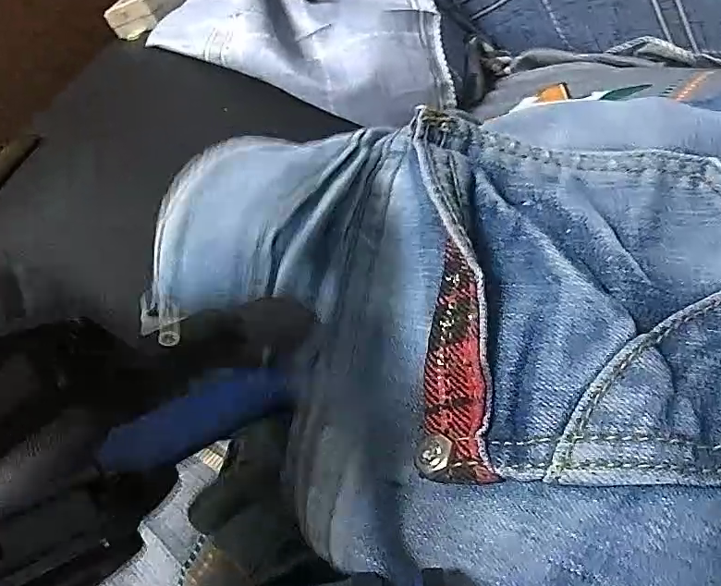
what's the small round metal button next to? It's at the lower end of the red and black plaid strip, on the denim.
Compute the depth of the point at (159, 192) in camera coordinates. Tell me briefly. Estimated at 11.8 inches.
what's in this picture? A close-up of blue denim clothing on a dark surface, with a dark gripper with a blue part reaching in from the left and more fabric items behind.
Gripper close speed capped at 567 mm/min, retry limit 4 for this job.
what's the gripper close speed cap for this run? 567 mm/min
